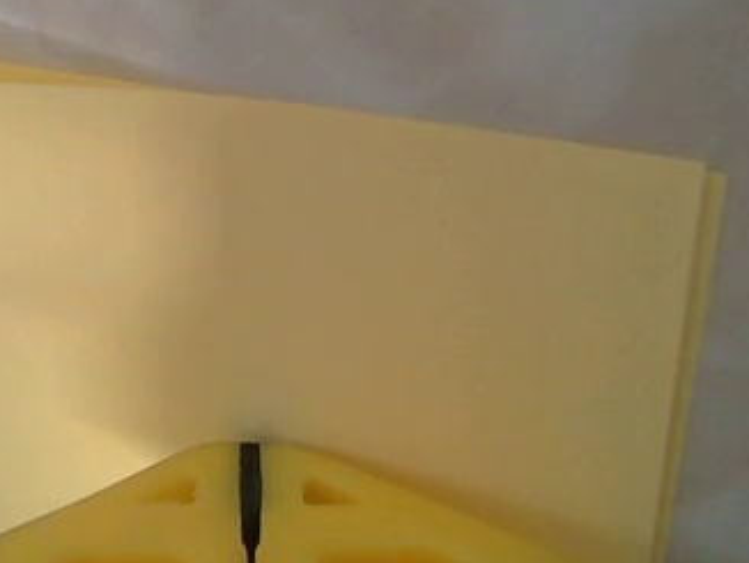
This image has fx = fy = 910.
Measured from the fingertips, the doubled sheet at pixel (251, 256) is 3 cm away.
